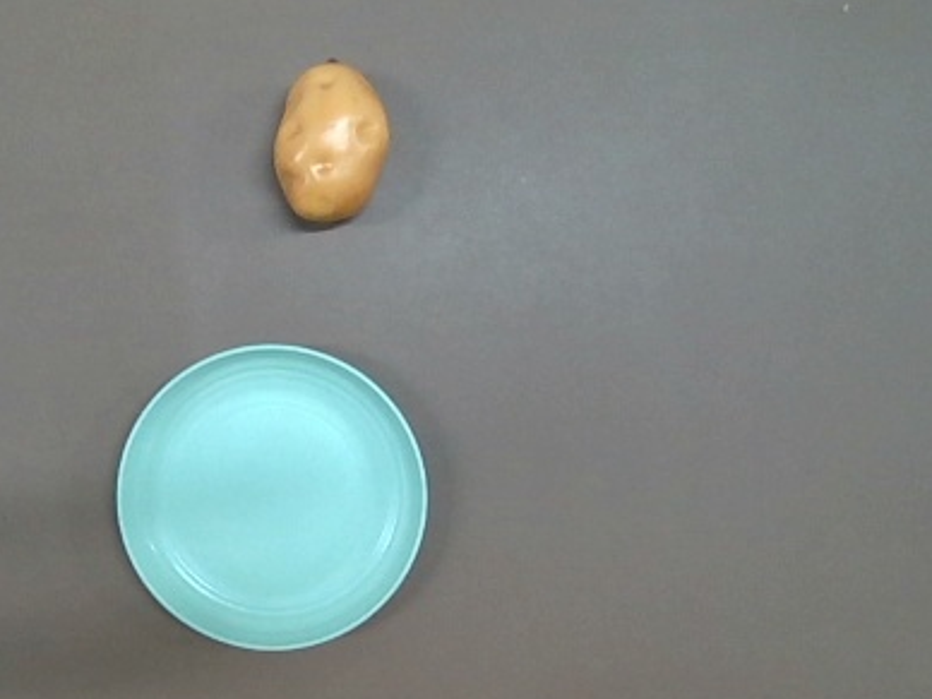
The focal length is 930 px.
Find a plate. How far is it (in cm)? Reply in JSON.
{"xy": [272, 472], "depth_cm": 60.5}
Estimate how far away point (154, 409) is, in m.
0.584
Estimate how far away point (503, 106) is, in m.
0.582
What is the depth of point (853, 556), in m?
0.623
